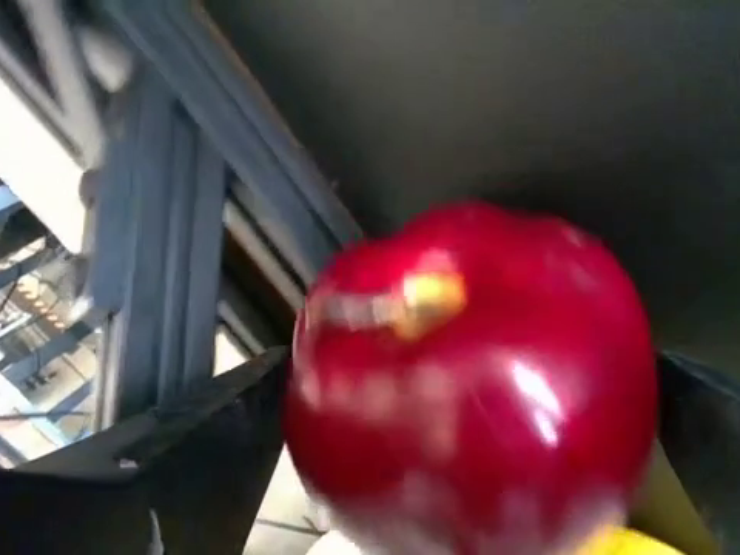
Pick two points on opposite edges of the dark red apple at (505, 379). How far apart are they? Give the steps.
Real size ≈ 6.3 cm
Endpoints: (292, 379), (654, 379)
Size in the image = 654 − 292 = 362 px
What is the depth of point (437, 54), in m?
0.107
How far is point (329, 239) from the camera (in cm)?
14.8
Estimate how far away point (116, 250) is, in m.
0.105
